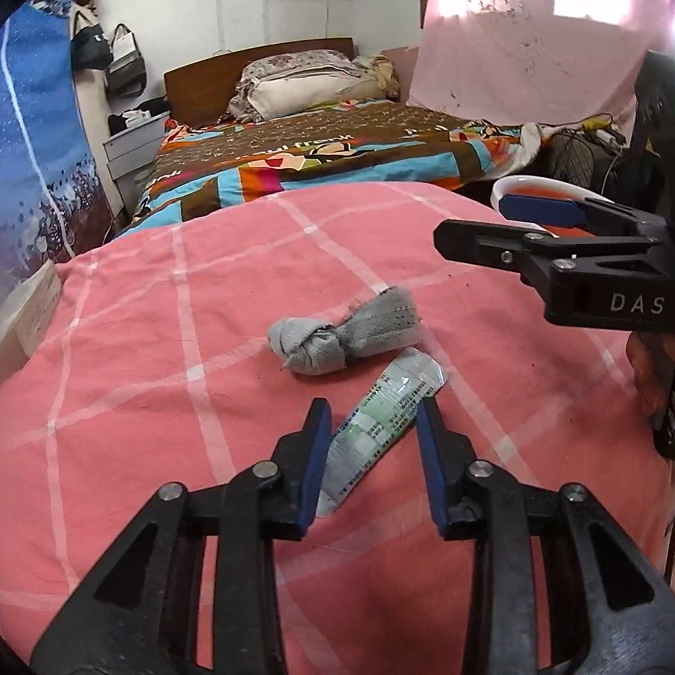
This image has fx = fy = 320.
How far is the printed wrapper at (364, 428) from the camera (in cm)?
12.1
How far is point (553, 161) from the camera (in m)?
0.715
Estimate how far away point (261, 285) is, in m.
0.184
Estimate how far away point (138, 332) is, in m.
0.159
